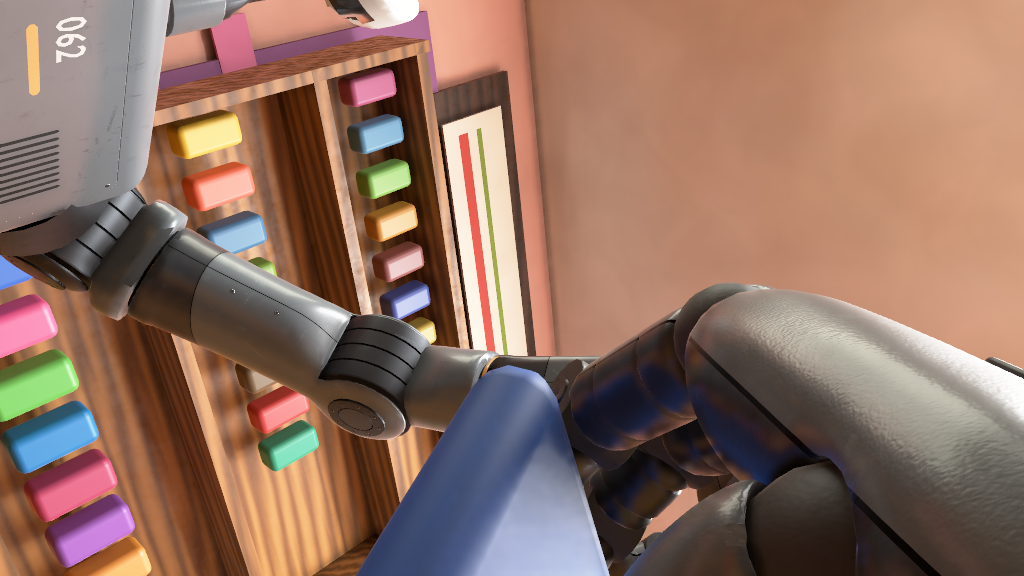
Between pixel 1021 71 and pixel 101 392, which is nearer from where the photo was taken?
pixel 1021 71

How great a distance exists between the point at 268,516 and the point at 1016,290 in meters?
2.14

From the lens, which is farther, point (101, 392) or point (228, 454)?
point (228, 454)

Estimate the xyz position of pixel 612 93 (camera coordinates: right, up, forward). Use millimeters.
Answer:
(331, 641, 2771)

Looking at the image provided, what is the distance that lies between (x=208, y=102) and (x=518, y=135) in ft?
4.51

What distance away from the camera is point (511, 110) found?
298.7 centimetres

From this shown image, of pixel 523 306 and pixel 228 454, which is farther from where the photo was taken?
pixel 523 306

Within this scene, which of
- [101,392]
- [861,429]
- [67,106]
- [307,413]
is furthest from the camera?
[307,413]

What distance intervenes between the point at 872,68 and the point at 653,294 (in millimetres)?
1114

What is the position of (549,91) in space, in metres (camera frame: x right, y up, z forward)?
(0.133, 0.695, 2.974)

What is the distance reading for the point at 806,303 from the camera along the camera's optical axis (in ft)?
0.37

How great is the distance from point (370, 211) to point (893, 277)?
4.896 ft

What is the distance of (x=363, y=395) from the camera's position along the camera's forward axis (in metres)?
0.70

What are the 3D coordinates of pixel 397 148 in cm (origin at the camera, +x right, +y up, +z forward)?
(-33.5, 40.8, 245.6)

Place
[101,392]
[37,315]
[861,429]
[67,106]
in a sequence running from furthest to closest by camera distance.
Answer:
[101,392], [37,315], [67,106], [861,429]

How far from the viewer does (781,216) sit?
2485 mm

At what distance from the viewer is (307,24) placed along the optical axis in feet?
7.72

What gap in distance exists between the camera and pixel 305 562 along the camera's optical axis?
8.776ft

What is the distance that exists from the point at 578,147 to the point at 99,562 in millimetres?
1940

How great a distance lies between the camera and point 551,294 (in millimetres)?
3400

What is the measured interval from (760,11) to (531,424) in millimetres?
2373

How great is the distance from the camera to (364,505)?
2.79 metres

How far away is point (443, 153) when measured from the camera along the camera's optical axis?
9.078 feet
